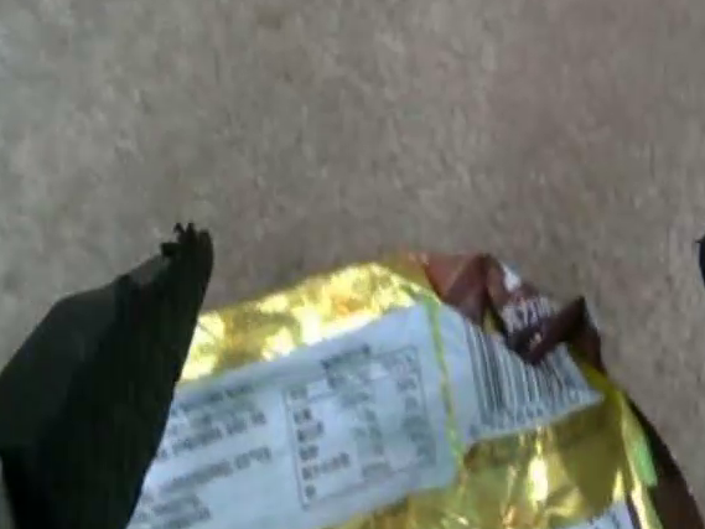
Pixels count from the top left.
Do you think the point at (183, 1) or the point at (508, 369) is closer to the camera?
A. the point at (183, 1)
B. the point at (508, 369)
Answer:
B.
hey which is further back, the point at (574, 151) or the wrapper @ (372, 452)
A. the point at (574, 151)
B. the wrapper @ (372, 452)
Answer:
A.
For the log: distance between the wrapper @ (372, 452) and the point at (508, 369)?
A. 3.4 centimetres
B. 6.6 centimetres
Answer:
A.
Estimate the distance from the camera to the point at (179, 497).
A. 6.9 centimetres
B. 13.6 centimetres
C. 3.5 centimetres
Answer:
B.
